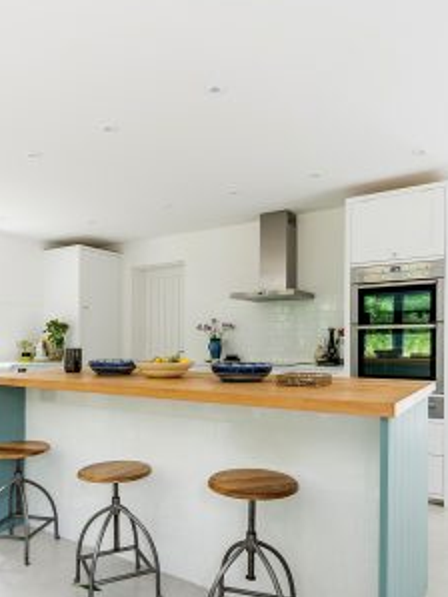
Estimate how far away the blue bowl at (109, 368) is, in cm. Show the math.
Opposite edges: (88, 367), (136, 367)
Physical span ≈ 25.5 cm
Span in the image = 136 − 88 = 48 px
Focal length ≈ 510 px
Depth = focal length × physical span ÷ span in the image = 510 × 25.5 ÷ 48 = 270.9 cm
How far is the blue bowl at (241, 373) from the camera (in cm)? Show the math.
Opposite edges: (211, 370), (271, 370)
Physical span ≈ 26.1 cm
Span in the image = 271 − 211 = 60 px
Depth = focal length × physical span ÷ span in the image = 510 × 26.1 ÷ 60 = 221.8 cm
